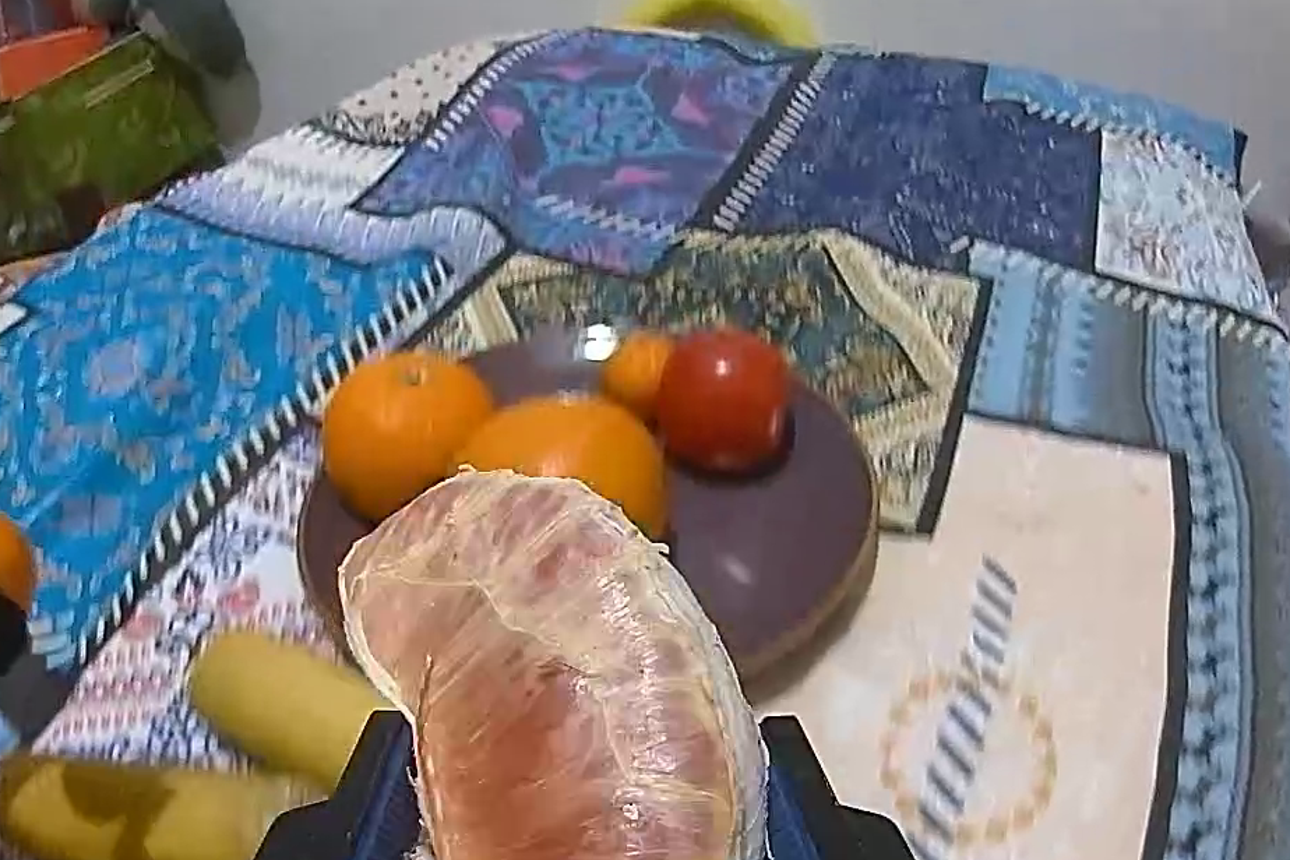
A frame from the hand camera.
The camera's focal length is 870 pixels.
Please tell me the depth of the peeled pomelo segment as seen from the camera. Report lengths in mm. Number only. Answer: 99
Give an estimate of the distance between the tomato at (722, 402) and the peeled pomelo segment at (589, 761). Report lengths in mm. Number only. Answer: 203
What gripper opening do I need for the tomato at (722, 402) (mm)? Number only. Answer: 45
